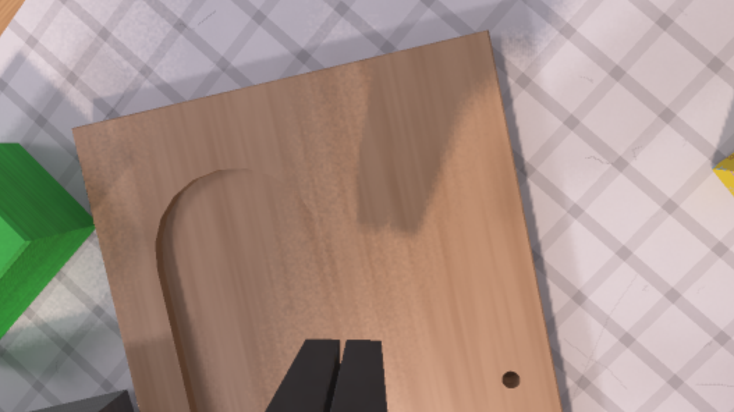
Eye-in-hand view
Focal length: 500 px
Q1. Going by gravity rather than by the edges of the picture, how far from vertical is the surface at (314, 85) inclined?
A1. 90 degrees

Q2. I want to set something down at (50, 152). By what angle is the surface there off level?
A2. 0 degrees

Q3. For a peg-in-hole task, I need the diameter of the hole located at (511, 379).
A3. 0.2 in

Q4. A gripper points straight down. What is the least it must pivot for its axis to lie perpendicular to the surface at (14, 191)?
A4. 90 degrees

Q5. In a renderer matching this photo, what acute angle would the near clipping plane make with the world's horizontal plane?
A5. 12 degrees

